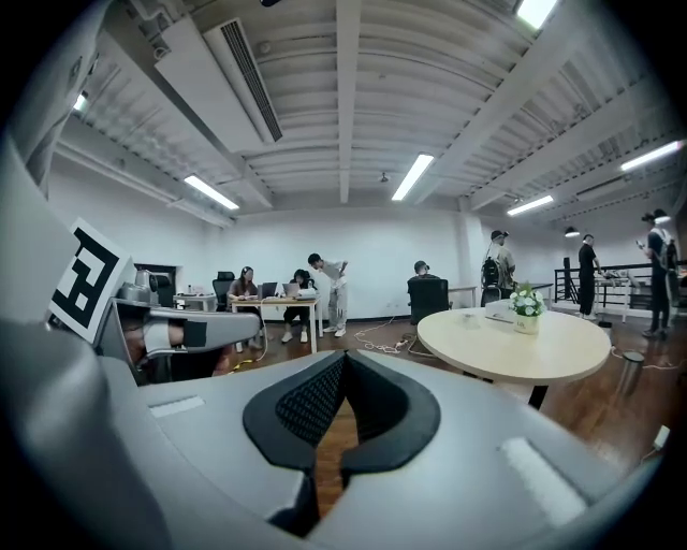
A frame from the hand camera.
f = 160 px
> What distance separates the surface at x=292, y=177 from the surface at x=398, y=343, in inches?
Looks like 135.9 in.
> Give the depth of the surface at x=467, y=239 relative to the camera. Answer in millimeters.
It's roughly 3297 mm from the lens.
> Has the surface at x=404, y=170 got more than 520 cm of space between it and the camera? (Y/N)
N
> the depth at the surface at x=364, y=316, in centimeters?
Around 347.2 cm.
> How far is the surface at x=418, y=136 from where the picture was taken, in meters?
Estimated at 1.797 m.
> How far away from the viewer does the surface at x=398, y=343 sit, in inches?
84.8 in, roughly.
